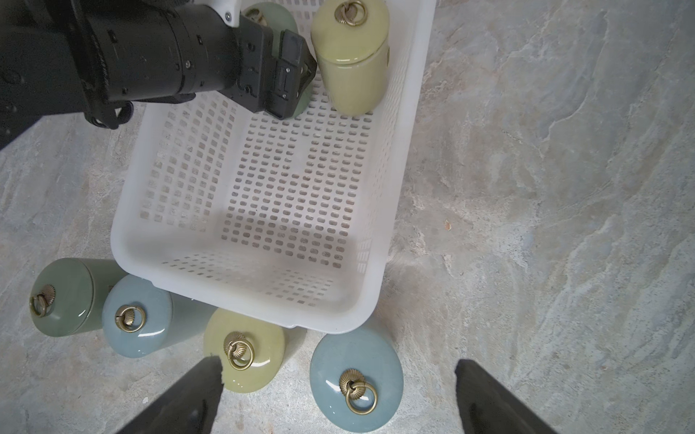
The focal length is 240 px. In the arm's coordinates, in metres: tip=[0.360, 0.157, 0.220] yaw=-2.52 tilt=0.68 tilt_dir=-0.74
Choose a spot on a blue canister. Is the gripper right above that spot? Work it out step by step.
Blue canister: pixel (356, 371)
Where the gripper would land: (360, 322)
Error right in the image ~ -0.004 m
Error up in the image ~ -0.036 m
Image right, in the arm's axes = (cos(yaw), sin(yaw)) = (cos(-2.52), sin(-2.52)) = (-0.813, -0.582)
Image up, in the arm's axes = (-sin(yaw), cos(yaw)) = (0.582, -0.813)
Move = error right * image right + error up * image up = -0.004 * (-0.813, -0.582) + (-0.036) * (0.582, -0.813) = (-0.018, 0.032) m
New position = tip + move = (0.360, 0.157) + (-0.018, 0.032) = (0.342, 0.189) m
Length of the move = sqrt((-0.018)**2 + 0.032**2) = 0.037 m
Lined up (within 0.02 m)? 0.037 >= 0.02, so no
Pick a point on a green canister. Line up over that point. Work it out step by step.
Green canister: pixel (73, 284)
Where the gripper would land: (360, 322)
Error right in the image ~ -0.310 m
Error up in the image ~ 0.026 m
Image right, in the arm's axes = (cos(yaw), sin(yaw)) = (cos(-2.52), sin(-2.52)) = (-0.813, -0.582)
Image up, in the arm's axes = (-sin(yaw), cos(yaw)) = (0.582, -0.813)
Move = error right * image right + error up * image up = -0.310 * (-0.813, -0.582) + 0.026 * (0.582, -0.813) = (0.267, 0.159) m
New position = tip + move = (0.360, 0.157) + (0.267, 0.159) = (0.627, 0.316) m
Length of the move = sqrt(0.267**2 + 0.159**2) = 0.311 m
Already lined up (within 0.02 m)? 0.311 >= 0.02, so no
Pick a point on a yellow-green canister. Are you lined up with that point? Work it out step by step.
Yellow-green canister: pixel (348, 24)
Where the gripper would land: (360, 322)
Error right in the image ~ -0.007 m
Error up in the image ~ 0.257 m
Image right, in the arm's axes = (cos(yaw), sin(yaw)) = (cos(-2.52), sin(-2.52)) = (-0.813, -0.582)
Image up, in the arm's axes = (-sin(yaw), cos(yaw)) = (0.582, -0.813)
Move = error right * image right + error up * image up = -0.007 * (-0.813, -0.582) + 0.257 * (0.582, -0.813) = (0.155, -0.205) m
New position = tip + move = (0.360, 0.157) + (0.155, -0.205) = (0.515, -0.048) m
Length of the move = sqrt(0.155**2 + (-0.205)**2) = 0.257 m
Lined up (within 0.02 m)? 0.257 >= 0.02, so no
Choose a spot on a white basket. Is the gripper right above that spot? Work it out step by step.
White basket: pixel (254, 217)
Where the gripper would land: (360, 322)
Error right in the image ~ -0.151 m
Error up in the image ~ 0.108 m
Image right, in the arm's axes = (cos(yaw), sin(yaw)) = (cos(-2.52), sin(-2.52)) = (-0.813, -0.582)
Image up, in the arm's axes = (-sin(yaw), cos(yaw)) = (0.582, -0.813)
Move = error right * image right + error up * image up = -0.151 * (-0.813, -0.582) + 0.108 * (0.582, -0.813) = (0.186, 0.000) m
New position = tip + move = (0.360, 0.157) + (0.186, 0.000) = (0.546, 0.157) m
Length of the move = sqrt(0.186**2 + 0.000**2) = 0.186 m
Lined up (within 0.02 m)? 0.186 >= 0.02, so no
